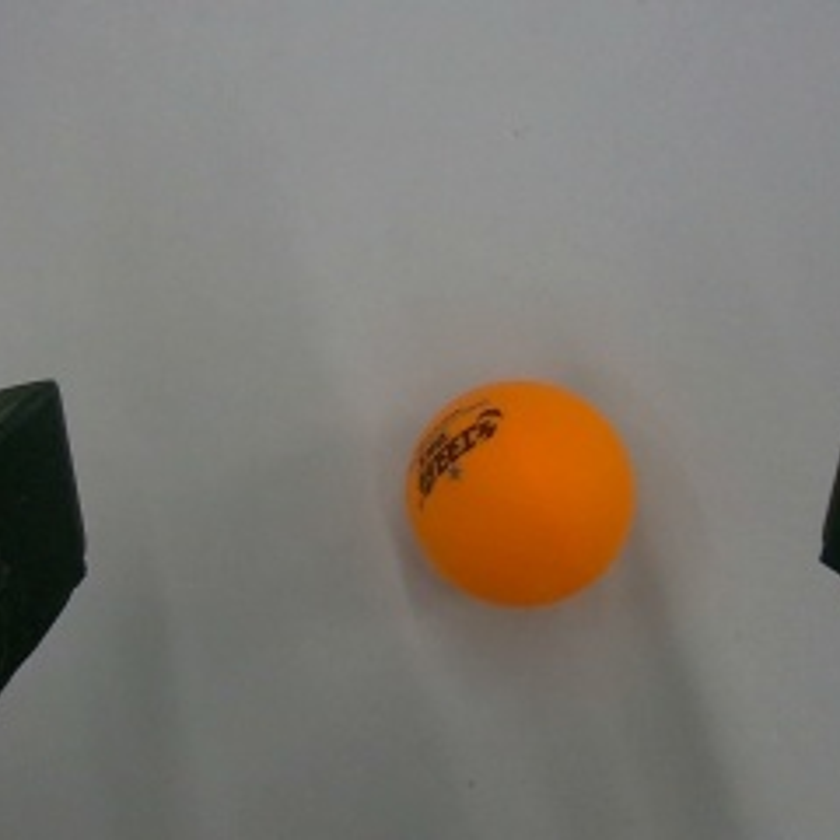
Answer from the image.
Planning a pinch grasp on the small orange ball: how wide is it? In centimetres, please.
Around 3.8cm
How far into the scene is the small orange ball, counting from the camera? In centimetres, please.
Around 12.1cm
